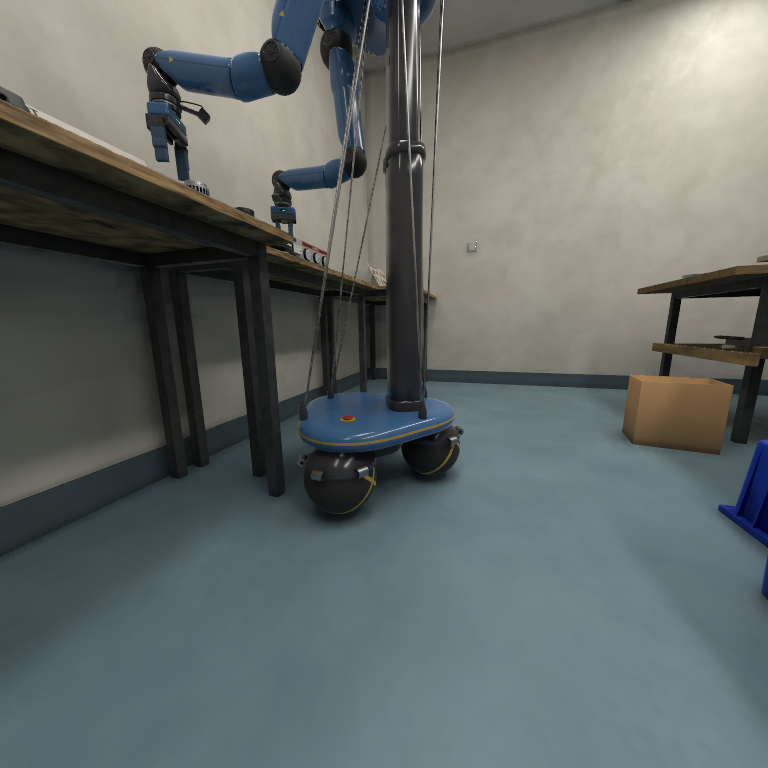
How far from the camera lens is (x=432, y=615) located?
1.973ft

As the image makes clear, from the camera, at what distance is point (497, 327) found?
9.304 feet

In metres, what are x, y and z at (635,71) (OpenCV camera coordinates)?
(1.831, -2.275, 2.241)

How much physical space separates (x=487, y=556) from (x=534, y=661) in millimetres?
239

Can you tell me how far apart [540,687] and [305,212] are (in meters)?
2.322

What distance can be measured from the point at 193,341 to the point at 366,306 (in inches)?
82.21

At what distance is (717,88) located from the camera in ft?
6.987

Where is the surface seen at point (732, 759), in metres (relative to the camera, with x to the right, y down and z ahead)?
(0.451, 0.486, 0.399)

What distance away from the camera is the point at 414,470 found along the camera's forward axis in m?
1.203

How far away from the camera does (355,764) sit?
39.8 cm

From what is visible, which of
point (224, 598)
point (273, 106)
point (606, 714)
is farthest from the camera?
point (273, 106)

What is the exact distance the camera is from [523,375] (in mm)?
2831

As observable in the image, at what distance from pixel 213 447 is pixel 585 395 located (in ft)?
8.433

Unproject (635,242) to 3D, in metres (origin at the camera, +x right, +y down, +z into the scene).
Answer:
(1.976, -1.112, 2.418)

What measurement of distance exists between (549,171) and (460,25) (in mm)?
1272

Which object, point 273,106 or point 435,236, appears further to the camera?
point 435,236

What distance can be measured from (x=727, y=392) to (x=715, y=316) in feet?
5.444

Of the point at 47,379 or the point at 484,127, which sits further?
the point at 484,127

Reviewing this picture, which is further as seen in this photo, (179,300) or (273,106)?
(273,106)

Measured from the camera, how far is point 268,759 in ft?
1.325

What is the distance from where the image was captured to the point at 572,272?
8.469ft

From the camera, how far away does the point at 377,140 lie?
9.382ft

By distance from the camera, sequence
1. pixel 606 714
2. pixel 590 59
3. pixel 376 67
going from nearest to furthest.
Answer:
1. pixel 606 714
2. pixel 590 59
3. pixel 376 67
